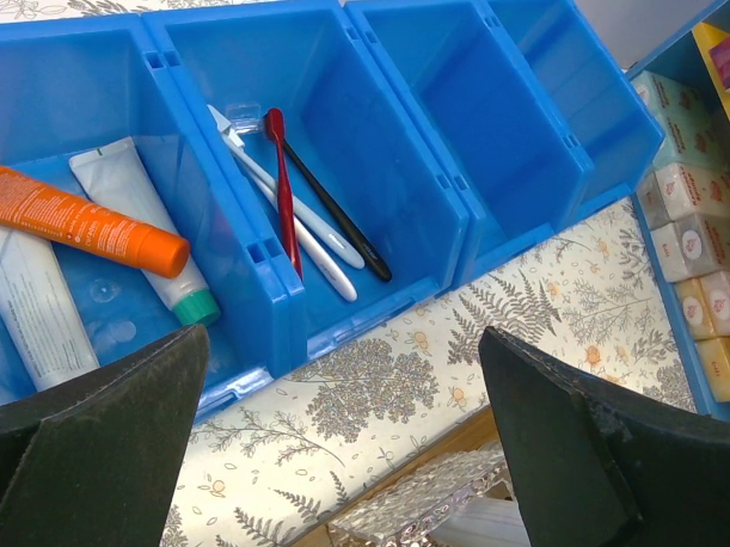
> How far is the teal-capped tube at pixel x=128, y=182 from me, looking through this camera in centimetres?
About 33.8 cm
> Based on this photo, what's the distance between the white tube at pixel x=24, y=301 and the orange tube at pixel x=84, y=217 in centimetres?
About 6.2 cm
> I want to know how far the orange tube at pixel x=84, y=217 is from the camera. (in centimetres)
About 29.1 cm
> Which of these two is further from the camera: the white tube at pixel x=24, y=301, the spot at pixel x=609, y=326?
The spot at pixel x=609, y=326
